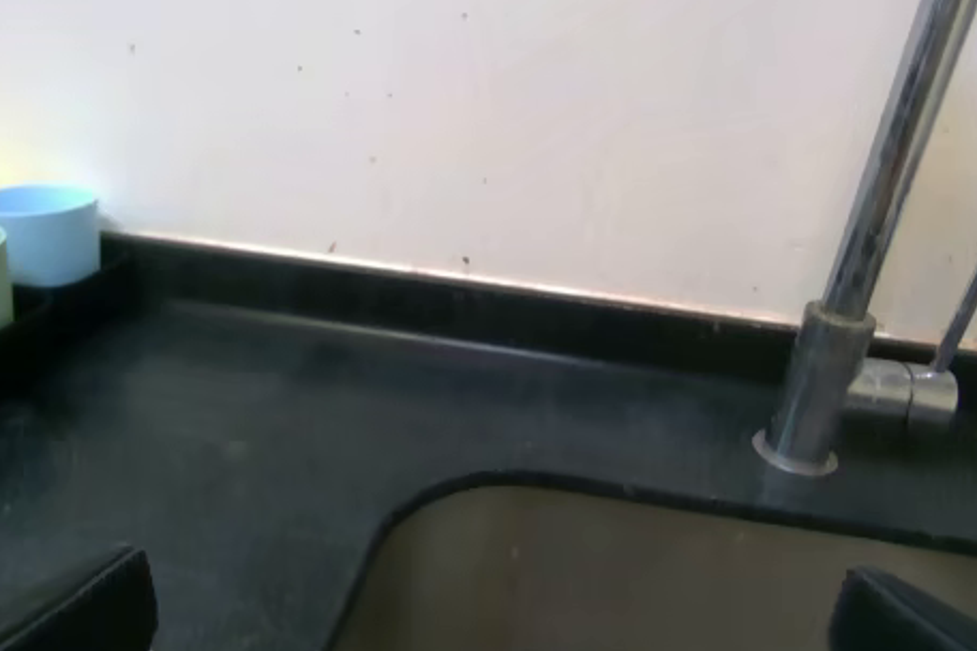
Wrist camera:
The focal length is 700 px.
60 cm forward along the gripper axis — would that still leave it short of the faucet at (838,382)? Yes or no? No.
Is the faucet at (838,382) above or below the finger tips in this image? Above.
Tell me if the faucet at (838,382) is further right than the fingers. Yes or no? Yes.
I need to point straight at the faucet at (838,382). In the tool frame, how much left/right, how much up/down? 17.8 cm right / 11.9 cm down.
